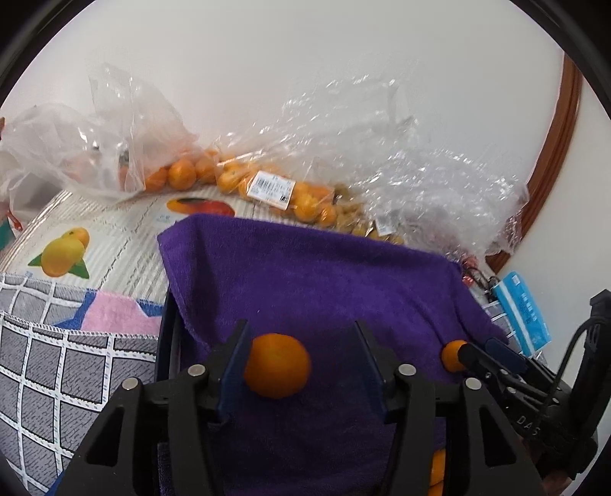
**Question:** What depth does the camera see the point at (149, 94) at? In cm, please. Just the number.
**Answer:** 13.9

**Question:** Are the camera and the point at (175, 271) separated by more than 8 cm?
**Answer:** yes

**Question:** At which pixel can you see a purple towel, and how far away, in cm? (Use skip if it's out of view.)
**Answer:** (324, 274), 22.9 cm

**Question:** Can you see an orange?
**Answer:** yes

